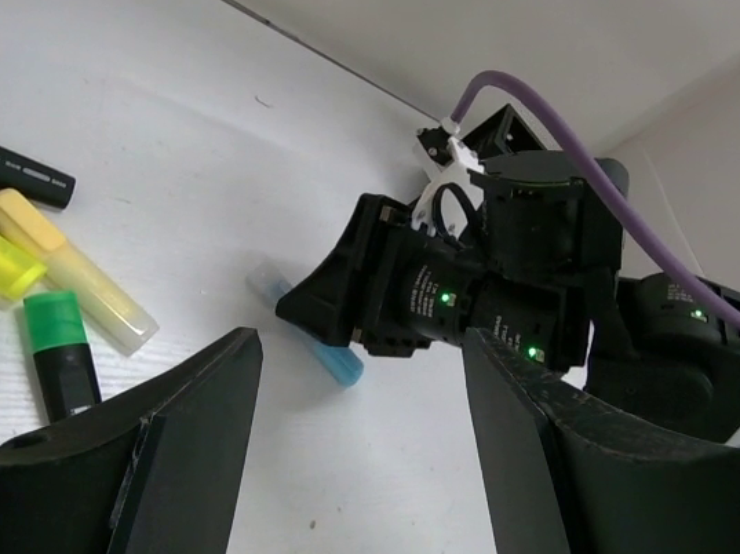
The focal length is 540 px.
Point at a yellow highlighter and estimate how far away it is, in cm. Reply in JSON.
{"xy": [8, 210], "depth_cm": 29.3}
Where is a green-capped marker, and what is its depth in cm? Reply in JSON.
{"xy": [64, 357], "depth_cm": 28.1}
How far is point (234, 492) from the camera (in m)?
0.124
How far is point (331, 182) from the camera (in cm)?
52.5
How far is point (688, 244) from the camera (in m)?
0.805
